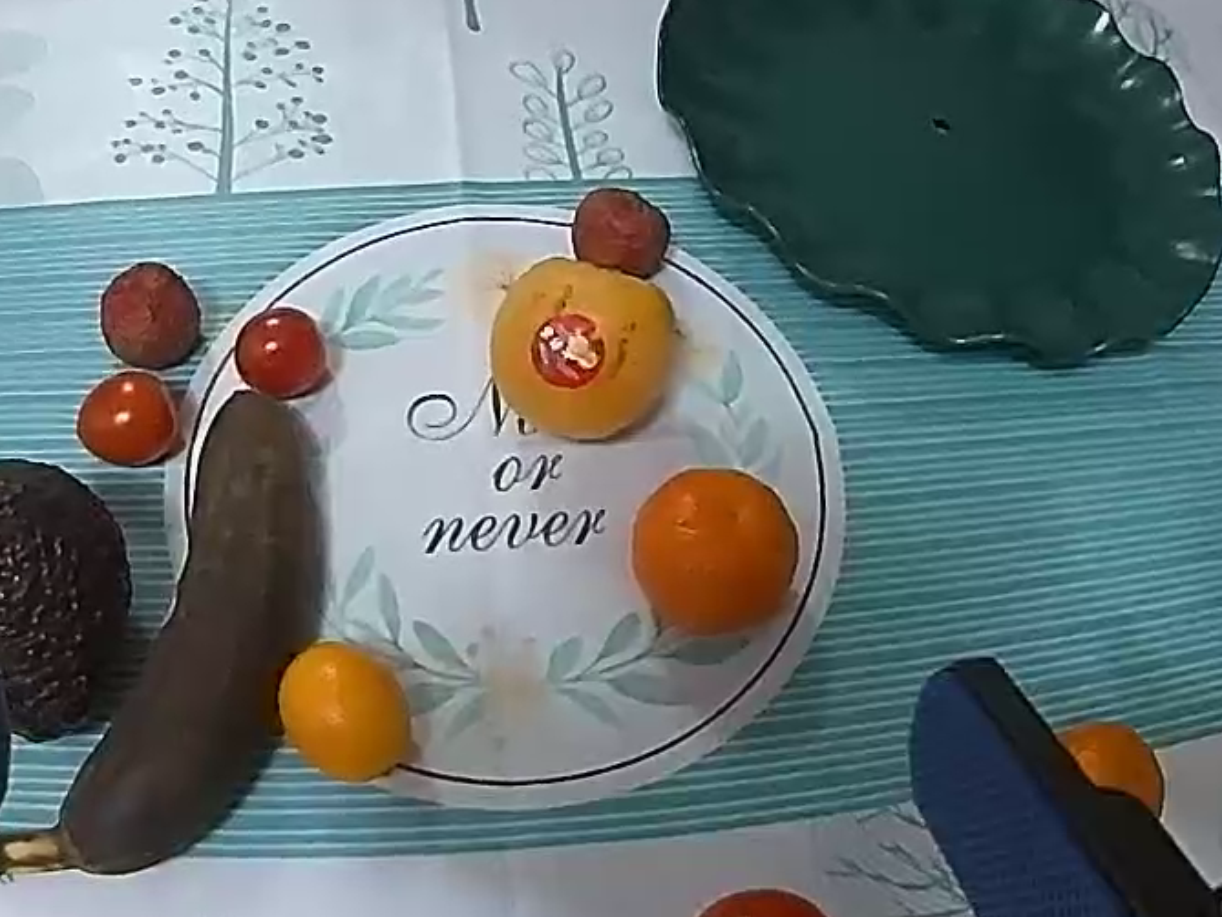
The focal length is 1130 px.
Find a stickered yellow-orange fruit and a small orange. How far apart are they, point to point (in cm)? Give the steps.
Stickered yellow-orange fruit: pixel (576, 347), depth ~ 29.6 cm
Small orange: pixel (344, 713), depth ~ 25.7 cm
Difference in the image plane ~ 10.5 cm
Depth difference = 29.6 - 25.7 = 3.9 cm
Distance = sqrt(difference in the image plane**2 + depth difference**2) = sqrt(10.5**2 + 3.9**2) = 11.2 cm
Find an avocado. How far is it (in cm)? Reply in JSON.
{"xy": [19, 594], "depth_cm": 24.8}
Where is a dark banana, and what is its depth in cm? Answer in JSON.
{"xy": [216, 645], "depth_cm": 26.3}
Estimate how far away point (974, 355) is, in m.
0.35
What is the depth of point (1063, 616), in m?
0.29
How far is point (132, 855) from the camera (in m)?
0.24
